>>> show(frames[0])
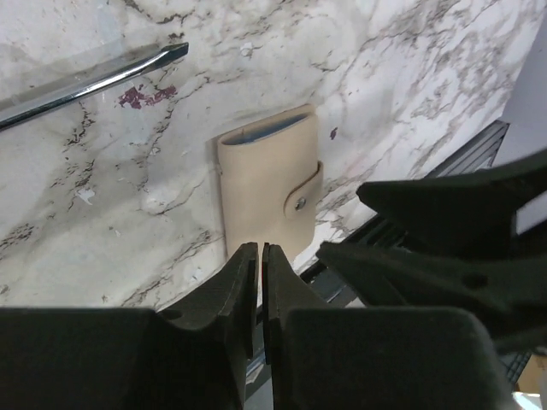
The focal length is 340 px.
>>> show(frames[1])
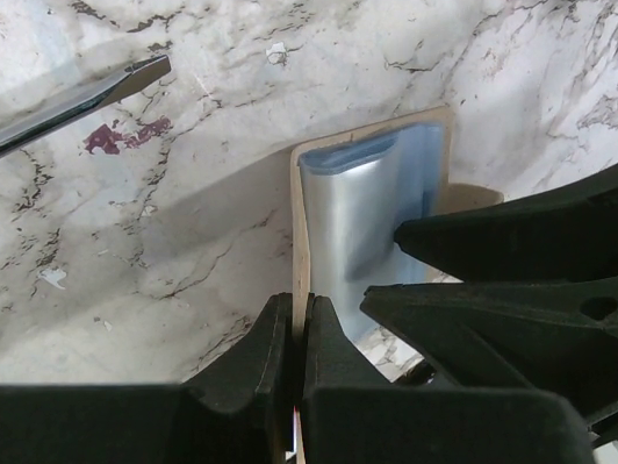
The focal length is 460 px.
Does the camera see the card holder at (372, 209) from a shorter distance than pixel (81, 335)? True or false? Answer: false
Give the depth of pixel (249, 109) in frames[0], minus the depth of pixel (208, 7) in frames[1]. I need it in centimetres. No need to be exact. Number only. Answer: 5
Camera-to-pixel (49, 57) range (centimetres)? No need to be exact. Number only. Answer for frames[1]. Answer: 12
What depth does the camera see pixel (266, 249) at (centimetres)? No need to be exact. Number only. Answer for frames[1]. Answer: 19
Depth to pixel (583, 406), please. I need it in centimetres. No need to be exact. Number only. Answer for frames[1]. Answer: 14
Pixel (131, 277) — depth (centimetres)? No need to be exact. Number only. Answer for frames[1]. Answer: 16
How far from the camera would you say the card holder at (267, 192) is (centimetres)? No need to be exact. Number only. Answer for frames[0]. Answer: 21
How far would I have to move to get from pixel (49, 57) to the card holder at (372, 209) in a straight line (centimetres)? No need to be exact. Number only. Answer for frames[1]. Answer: 12
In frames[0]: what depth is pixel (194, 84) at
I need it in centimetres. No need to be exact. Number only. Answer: 15
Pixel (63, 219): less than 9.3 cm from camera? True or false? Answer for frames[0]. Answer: false
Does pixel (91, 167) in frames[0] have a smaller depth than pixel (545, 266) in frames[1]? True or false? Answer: true
